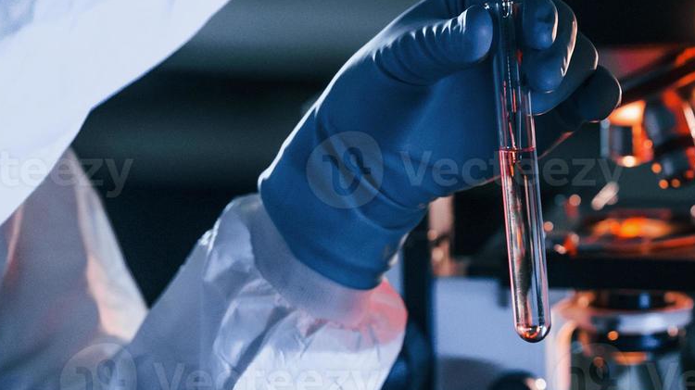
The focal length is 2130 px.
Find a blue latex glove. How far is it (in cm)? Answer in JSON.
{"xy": [423, 124], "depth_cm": 85.6}
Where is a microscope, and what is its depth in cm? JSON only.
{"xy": [606, 296], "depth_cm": 103.0}
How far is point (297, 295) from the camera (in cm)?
87.7
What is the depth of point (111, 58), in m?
0.801
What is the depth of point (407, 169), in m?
0.859
